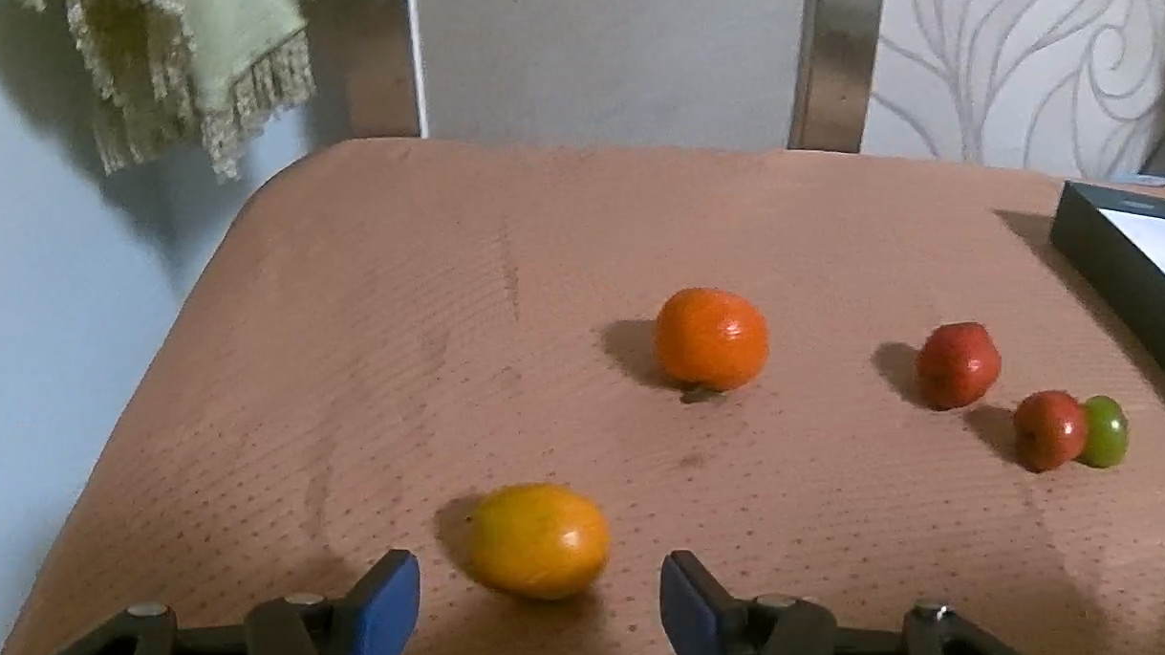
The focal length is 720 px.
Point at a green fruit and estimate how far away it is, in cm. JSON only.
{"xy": [1103, 415], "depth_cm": 21.6}
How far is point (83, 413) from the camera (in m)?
0.453
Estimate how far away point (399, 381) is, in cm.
27.2
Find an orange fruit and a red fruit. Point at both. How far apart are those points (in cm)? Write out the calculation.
Orange fruit: pixel (710, 337), depth ≈ 24.2 cm
Red fruit: pixel (960, 359), depth ≈ 23.8 cm
Gap in the image plane ≈ 10.0 cm
Depth gap = 24.2 − 23.8 = 0.4 cm
Total distance = √(gap in the image plane² + depth gap²) = √(10.0² + 0.4²) = 10.0 cm
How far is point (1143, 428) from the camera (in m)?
0.239
